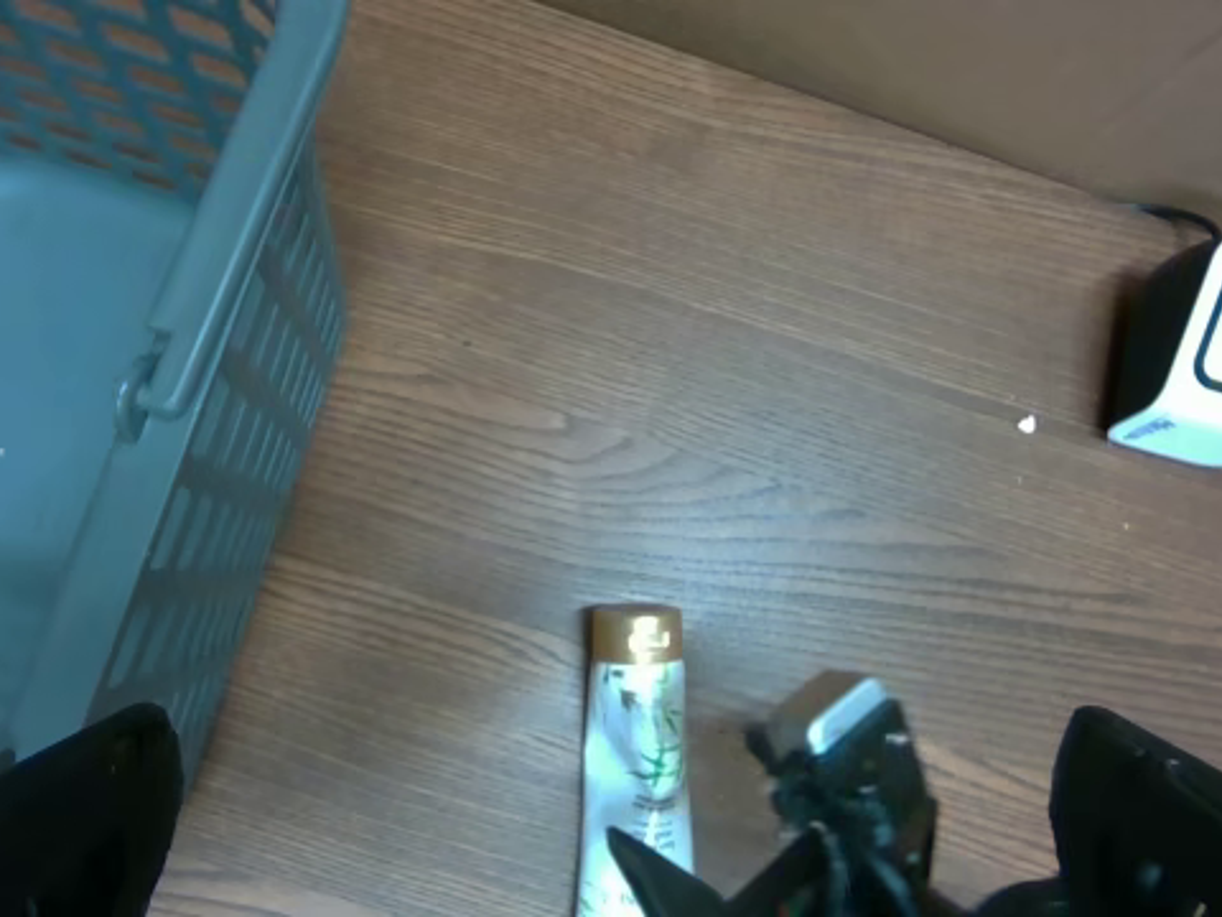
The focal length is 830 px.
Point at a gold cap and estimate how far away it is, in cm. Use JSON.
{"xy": [632, 627], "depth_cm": 42.8}
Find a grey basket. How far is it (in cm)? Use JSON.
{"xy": [67, 278], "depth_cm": 46.4}
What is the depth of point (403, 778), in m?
0.45
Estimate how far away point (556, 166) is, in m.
0.51
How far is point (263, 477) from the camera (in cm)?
37.3
